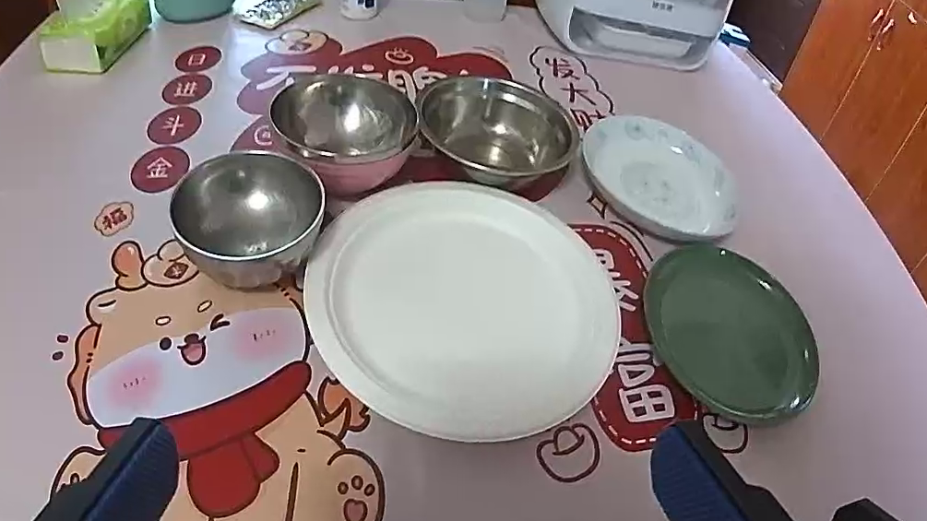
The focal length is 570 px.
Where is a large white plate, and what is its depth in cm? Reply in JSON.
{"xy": [464, 308], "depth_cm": 41.3}
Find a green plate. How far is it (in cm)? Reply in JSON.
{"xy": [731, 333], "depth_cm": 41.4}
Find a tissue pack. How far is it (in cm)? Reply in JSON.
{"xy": [97, 36], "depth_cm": 54.6}
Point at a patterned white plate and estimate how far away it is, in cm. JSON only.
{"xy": [658, 190], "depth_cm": 53.0}
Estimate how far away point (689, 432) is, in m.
0.099
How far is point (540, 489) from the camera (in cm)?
32.7
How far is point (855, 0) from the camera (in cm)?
150.6
